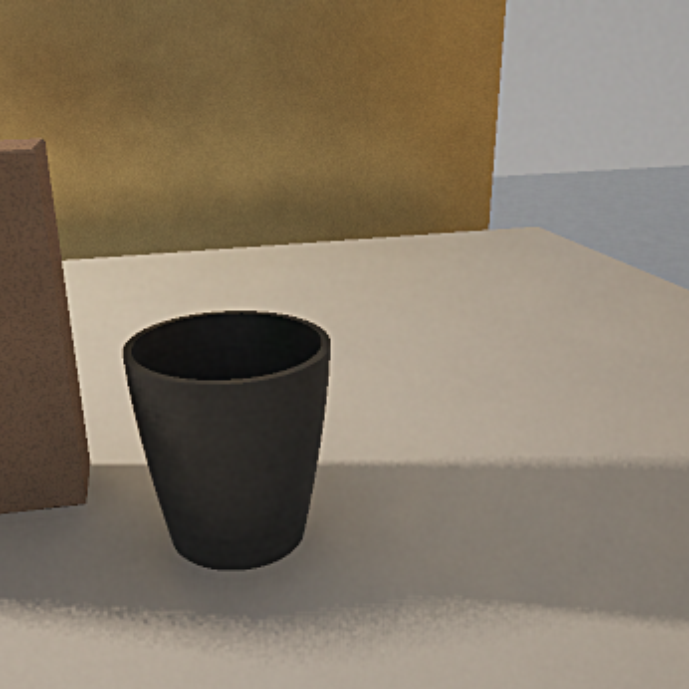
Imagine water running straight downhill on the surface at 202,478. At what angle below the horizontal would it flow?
82 deg
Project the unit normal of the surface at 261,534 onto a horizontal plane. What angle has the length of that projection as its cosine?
10 deg
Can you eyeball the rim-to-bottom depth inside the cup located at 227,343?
61 mm
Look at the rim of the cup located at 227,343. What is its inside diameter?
57 mm
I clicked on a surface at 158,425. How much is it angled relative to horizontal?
84 deg
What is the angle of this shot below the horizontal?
21 deg
